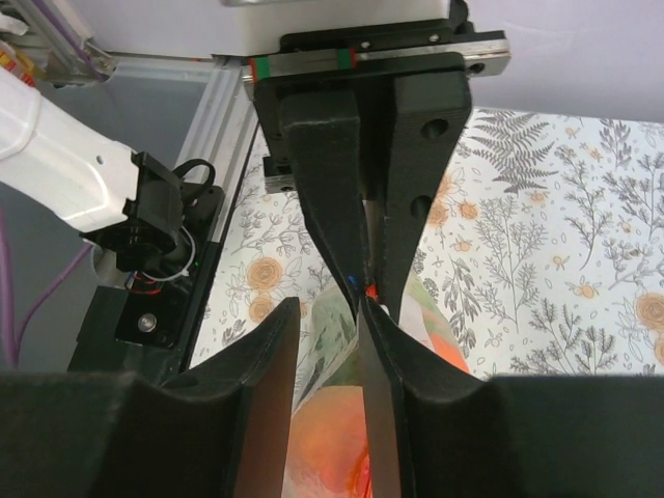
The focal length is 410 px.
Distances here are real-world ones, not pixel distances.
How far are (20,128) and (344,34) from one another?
240 mm

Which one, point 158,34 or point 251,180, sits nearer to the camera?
point 251,180

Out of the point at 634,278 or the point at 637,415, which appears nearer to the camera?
the point at 637,415

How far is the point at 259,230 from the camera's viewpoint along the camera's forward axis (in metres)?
0.473

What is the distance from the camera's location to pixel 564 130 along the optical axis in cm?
49.8

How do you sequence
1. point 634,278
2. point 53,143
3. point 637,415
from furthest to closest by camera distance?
point 634,278 → point 53,143 → point 637,415

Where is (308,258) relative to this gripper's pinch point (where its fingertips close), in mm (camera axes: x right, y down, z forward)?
(-25, -13, 306)

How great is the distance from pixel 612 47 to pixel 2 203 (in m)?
0.762

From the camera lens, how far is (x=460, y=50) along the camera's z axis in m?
0.117

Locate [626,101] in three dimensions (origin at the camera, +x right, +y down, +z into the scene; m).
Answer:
(0.373, -0.193, 0.511)

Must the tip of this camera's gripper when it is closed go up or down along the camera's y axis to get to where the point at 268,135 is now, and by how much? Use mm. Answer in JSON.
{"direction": "up", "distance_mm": 58}

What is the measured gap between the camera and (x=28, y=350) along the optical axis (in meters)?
0.438

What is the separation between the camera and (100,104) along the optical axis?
57.7 centimetres

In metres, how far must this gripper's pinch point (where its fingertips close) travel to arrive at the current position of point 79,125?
0.255

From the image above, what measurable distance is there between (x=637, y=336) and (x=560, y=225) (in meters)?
0.133

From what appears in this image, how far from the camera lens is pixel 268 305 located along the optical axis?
1.433ft

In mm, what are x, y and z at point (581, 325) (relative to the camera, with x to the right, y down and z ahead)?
(250, 72, 405)

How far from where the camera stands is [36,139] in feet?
0.849

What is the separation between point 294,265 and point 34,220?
33.7 centimetres

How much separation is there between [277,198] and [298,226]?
4.6cm

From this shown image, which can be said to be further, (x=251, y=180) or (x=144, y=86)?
(x=144, y=86)

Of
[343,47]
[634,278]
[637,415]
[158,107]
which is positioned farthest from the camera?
[158,107]

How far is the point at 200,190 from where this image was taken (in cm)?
47.4

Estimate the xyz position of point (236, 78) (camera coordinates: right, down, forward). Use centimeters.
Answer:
(-13.6, -24.8, 57.5)

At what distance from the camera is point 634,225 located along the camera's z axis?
0.442 metres

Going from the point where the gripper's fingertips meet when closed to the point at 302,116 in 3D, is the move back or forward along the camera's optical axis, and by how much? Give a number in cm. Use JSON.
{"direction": "back", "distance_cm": 4.1}

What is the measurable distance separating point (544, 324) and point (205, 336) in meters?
0.348
